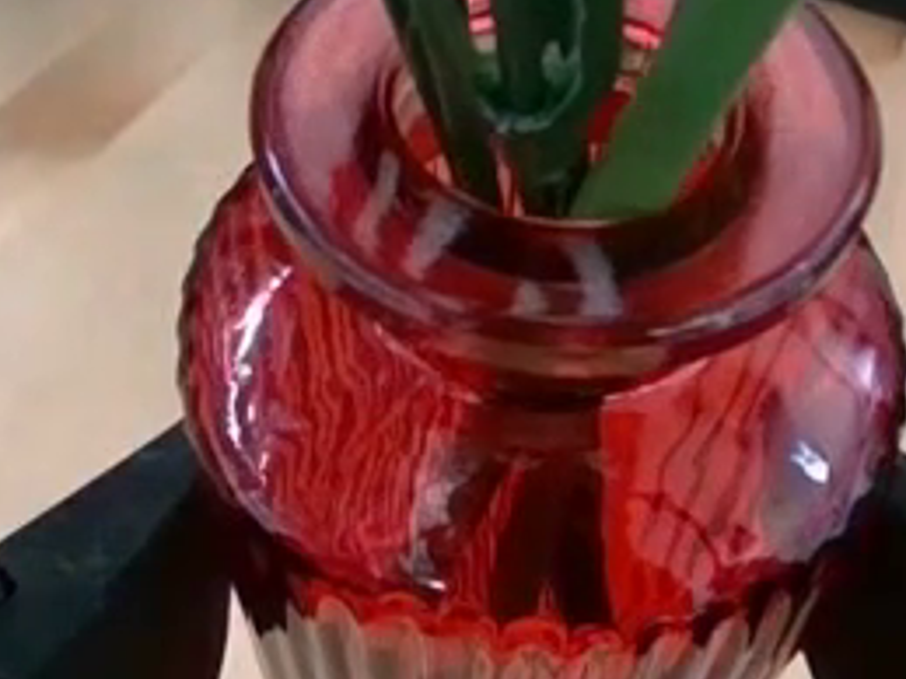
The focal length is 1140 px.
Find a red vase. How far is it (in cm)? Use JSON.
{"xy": [547, 418], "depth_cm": 7.3}
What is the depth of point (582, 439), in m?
0.073
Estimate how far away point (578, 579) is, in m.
0.073
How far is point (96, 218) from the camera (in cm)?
39.2
